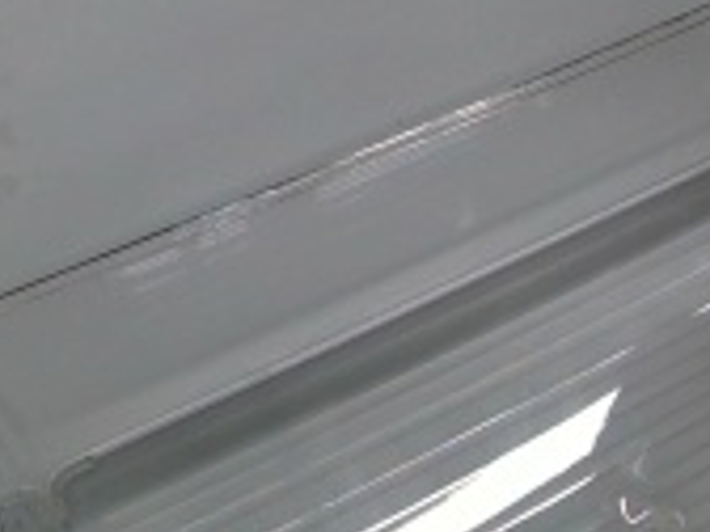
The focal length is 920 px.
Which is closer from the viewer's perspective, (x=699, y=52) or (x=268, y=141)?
(x=268, y=141)

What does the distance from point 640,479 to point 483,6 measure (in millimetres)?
167

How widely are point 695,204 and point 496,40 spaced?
0.274ft

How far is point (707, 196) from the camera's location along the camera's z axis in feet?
0.92

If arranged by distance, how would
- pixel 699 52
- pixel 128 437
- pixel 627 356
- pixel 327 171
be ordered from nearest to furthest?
pixel 128 437
pixel 627 356
pixel 327 171
pixel 699 52

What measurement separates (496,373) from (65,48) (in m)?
0.18

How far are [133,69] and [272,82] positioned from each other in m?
0.05

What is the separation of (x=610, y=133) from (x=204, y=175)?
0.411 ft

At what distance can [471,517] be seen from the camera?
0.741 feet

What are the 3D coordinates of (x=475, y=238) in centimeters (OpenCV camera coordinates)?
(3.3, -0.8, 26.8)

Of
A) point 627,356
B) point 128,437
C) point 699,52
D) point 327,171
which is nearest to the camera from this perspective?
point 128,437

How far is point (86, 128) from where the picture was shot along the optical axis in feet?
0.92

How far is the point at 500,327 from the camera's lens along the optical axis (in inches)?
9.97

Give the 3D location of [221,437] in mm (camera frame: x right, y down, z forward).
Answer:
(-34, 43, 232)

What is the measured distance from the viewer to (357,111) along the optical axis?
292 mm

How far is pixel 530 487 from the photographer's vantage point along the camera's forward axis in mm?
231

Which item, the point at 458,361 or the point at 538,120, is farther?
the point at 538,120

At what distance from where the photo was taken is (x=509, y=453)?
23.5 cm

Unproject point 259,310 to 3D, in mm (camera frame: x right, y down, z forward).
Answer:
(-27, 12, 251)

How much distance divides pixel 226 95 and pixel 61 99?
54 millimetres

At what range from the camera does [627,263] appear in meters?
0.27

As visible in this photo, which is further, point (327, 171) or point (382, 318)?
point (327, 171)

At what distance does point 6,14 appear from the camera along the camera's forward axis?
306mm
